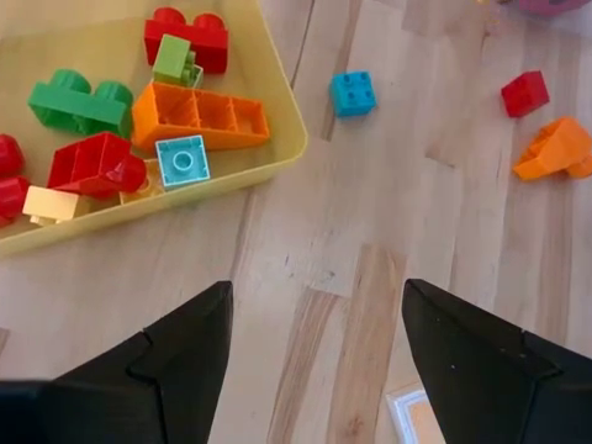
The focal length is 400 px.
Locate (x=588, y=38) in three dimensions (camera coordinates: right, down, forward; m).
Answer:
(0.322, -0.201, 0.444)

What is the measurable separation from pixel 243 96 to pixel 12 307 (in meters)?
0.241

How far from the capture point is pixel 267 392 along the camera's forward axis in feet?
1.002

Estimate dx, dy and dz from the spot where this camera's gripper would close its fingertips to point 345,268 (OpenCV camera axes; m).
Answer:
(0.035, 0.019, 0.228)

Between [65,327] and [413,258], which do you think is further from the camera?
[413,258]

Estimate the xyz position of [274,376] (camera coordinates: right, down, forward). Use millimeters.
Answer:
(-17, 121, 309)

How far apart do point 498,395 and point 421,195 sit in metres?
0.312

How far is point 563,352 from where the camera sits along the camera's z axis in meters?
0.067

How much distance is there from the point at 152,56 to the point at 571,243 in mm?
421

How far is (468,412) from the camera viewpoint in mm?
77

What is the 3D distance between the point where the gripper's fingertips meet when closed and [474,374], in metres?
0.044

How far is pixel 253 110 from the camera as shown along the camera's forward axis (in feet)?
1.059

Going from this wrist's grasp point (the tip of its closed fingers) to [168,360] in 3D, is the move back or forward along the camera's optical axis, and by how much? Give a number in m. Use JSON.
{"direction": "back", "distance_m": 0.047}

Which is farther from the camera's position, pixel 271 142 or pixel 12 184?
pixel 271 142

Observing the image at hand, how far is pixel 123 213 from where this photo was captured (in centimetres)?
27.9

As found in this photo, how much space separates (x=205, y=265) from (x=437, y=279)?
0.659 feet

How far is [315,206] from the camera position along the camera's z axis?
0.341 meters

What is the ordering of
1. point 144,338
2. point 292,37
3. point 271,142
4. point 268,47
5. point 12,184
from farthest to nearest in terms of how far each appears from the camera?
1. point 292,37
2. point 271,142
3. point 268,47
4. point 12,184
5. point 144,338

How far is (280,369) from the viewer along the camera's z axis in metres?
0.311

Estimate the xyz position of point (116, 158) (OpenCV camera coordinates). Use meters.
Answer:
(-0.117, -0.041, 0.257)

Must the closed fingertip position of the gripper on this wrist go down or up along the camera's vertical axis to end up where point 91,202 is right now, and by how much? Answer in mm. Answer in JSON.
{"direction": "up", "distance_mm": 34}

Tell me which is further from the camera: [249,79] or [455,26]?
[455,26]

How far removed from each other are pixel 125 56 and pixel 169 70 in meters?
0.083

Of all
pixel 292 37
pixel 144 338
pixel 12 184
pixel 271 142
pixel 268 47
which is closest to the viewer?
pixel 144 338

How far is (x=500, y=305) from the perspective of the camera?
0.363 meters

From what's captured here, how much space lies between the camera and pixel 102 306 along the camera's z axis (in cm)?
29.1

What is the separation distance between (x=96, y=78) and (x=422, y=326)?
0.328m
